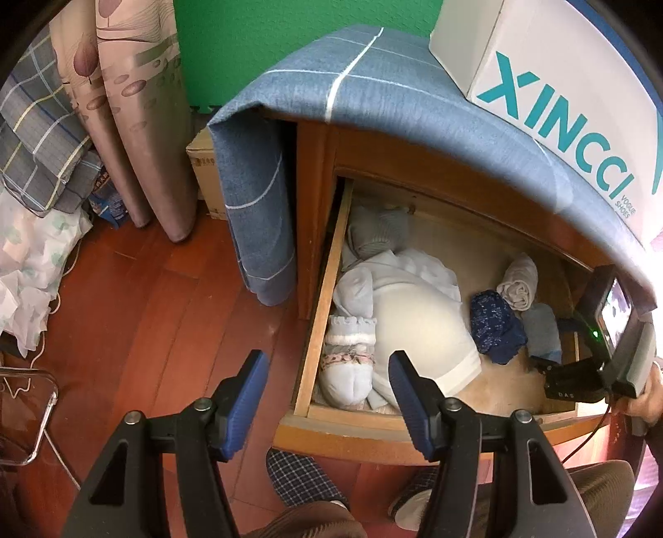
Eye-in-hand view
Tell me how much more distant the spot at pixel 305,282 is than the open pale-wood drawer @ 319,331. Tell me briefly. Answer: Roughly 6.7 inches farther from the camera.
Say the depth of the folded white cotton garment @ 422,331. Tell me briefly. Answer: Somewhere near 8.8 inches.
What is the distance between the camera and the spot at pixel 274,381? Tell me briefly. Answer: Close to 19.1 inches.
Distance of the open pale-wood drawer @ 319,331 relative to the folded white cotton garment @ 422,331? Tell me briefly. Answer: Around 3.9 inches.
Camera-to-spot at pixel 455,472 range? Tell me briefly. Answer: That's 1.7 inches.
